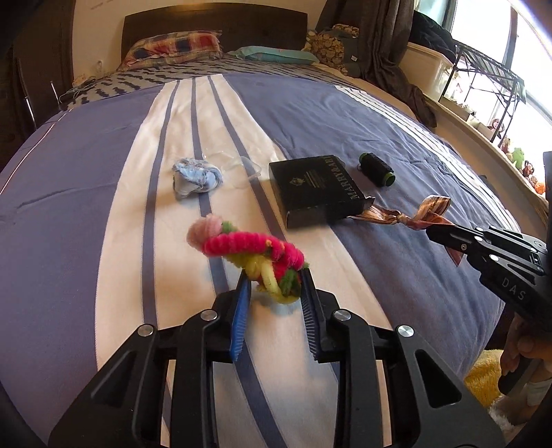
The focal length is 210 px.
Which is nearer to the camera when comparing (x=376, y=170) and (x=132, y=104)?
(x=376, y=170)

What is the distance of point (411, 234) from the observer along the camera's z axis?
0.182 meters

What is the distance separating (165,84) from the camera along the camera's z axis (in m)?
0.502

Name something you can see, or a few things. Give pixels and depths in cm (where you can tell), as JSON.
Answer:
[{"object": "yellow rug", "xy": [482, 379]}, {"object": "clear plastic scrap", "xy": [241, 165]}, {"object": "metal rack", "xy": [482, 78]}, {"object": "striped bedspread", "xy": [104, 192], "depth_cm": 17.2}, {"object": "crumpled blue wad", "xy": [194, 177], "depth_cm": 16.9}]

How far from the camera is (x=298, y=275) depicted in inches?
4.50

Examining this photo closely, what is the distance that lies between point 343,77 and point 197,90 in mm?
1032

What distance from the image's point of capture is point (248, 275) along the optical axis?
10.9 cm

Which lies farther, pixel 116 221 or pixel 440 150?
pixel 440 150

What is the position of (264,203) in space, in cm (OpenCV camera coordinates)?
(-1.1, -1.7, 18.9)

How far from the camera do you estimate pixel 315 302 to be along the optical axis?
0.283ft

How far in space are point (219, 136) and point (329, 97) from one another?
442 mm

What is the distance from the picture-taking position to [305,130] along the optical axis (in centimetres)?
31.1

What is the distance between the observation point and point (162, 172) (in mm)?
205

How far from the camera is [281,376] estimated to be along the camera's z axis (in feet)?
0.316

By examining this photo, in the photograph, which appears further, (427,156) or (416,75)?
(416,75)

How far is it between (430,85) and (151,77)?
145.1 centimetres

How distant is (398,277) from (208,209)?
0.556 feet

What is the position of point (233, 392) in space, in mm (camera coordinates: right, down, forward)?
(-24, 92, 87)
